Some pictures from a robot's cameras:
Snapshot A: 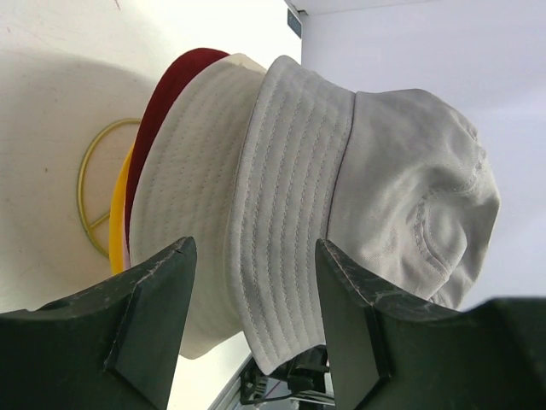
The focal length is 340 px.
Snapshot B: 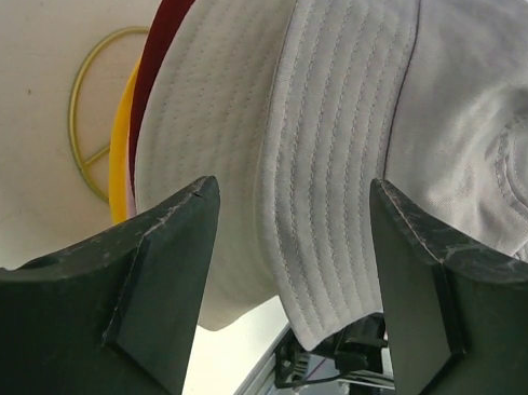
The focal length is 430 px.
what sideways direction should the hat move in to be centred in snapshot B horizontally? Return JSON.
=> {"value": "left"}
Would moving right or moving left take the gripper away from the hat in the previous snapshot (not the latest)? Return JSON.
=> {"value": "left"}
